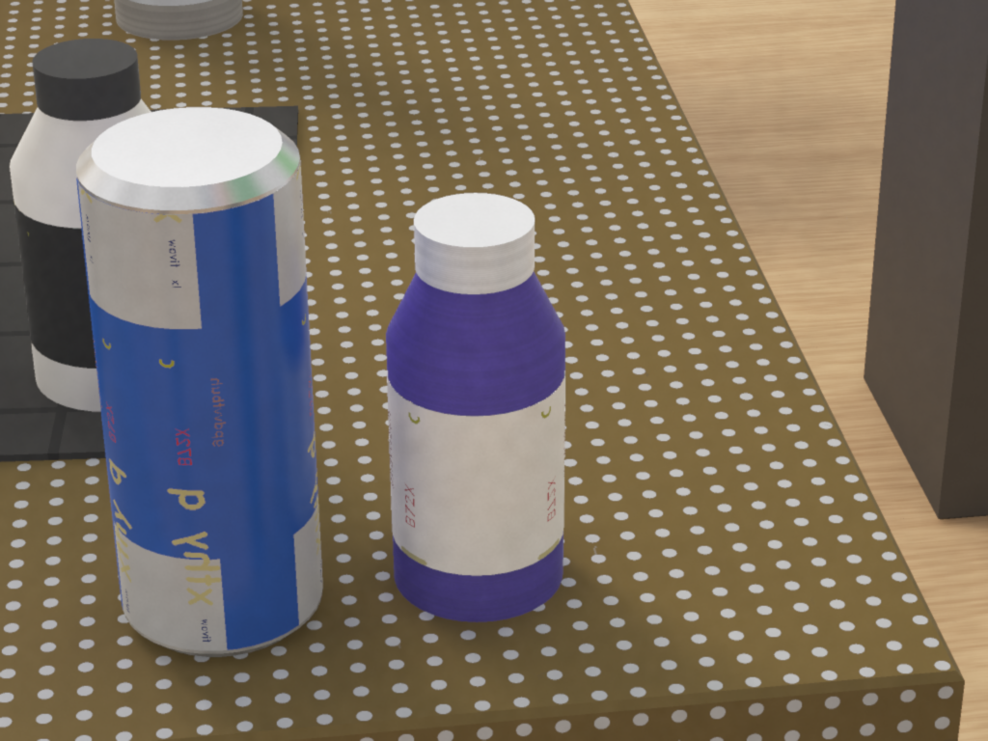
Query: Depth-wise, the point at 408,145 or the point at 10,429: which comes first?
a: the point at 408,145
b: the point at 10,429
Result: b
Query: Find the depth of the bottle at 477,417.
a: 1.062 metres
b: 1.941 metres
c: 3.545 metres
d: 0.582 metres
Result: d
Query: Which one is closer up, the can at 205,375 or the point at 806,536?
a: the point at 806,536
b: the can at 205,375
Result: b
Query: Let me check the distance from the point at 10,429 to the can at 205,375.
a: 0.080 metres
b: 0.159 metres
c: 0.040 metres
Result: b
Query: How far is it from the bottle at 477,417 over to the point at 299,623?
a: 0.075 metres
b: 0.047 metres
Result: a
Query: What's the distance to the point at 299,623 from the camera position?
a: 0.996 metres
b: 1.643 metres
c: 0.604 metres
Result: c
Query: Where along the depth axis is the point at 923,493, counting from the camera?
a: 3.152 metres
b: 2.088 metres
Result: b
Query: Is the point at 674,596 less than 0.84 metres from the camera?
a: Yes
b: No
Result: a
